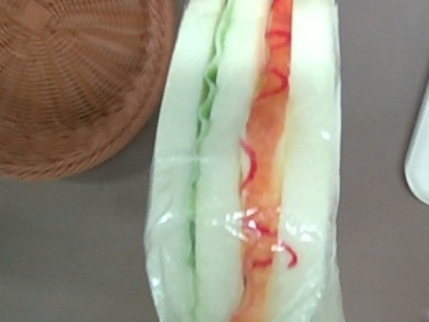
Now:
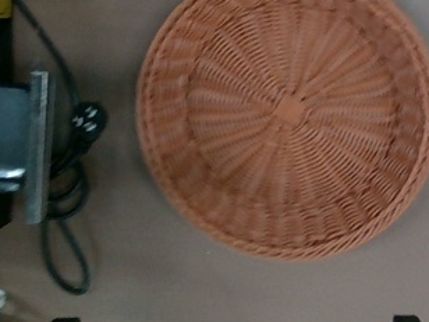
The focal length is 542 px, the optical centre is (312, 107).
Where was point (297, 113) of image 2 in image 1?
[43, 21]
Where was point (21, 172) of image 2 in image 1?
out of view
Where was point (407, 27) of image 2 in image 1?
out of view
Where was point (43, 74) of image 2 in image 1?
out of view
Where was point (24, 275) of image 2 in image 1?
out of view
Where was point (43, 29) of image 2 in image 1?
out of view
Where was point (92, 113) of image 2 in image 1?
out of view
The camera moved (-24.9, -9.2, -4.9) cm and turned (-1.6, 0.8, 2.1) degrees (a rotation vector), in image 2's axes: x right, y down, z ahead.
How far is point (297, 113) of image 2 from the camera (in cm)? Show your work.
In image 1: (43, 21)
Lens distortion: small
With the camera's turn undone = (43, 21) rotated by (1.6, -0.8, -2.1) degrees = (29, 15)
Disparity in x = 29 − 297 = -268 px
Pixels from centre = 29 − 312 = -283 px
Depth = (focal length × move right − pixels from centre × move ahead) / disparity = (542 × (-24.9) − (-283) × (-4.9)) / (-268) = (-13495.8 − 1386.7) / (-268) = -14882.5 / (-268) = 55.5 cm
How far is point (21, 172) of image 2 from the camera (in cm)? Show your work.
In image 1: out of view, so can't triangulate
Depth by eye ≈ 53.8 cm
